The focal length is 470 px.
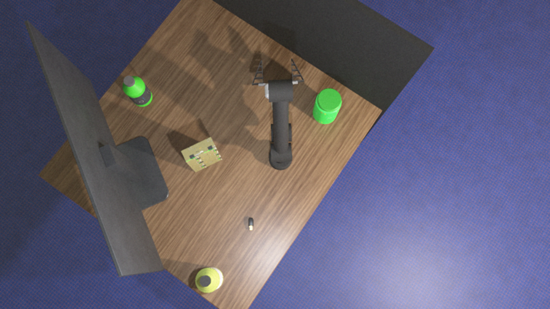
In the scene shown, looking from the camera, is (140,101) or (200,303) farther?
(200,303)

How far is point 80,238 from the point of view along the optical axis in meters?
2.171

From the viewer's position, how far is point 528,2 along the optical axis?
2.433m

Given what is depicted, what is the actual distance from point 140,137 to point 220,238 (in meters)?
0.403

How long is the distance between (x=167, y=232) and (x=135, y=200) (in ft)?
0.512

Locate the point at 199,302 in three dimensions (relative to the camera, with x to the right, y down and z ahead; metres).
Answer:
(-0.340, 0.664, 2.115)

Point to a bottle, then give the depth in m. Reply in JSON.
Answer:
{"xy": [137, 91], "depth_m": 1.402}

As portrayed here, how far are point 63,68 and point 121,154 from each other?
26.3 cm

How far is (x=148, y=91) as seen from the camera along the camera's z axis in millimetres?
1475

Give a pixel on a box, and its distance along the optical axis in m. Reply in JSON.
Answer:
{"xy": [201, 154], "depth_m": 1.310}

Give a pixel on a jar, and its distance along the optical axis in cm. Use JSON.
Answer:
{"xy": [326, 105], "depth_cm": 137.0}

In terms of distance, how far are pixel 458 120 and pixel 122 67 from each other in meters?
1.674

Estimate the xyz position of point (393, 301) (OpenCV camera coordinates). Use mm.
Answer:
(534, 663, 2119)

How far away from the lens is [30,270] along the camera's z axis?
2.140 metres

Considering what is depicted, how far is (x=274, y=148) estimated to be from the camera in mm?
1348

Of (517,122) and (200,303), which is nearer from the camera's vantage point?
(200,303)

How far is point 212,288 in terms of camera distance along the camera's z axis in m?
1.290

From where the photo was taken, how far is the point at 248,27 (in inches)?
61.77

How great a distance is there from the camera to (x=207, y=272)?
1.292m

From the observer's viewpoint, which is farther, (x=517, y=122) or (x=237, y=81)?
(x=517, y=122)
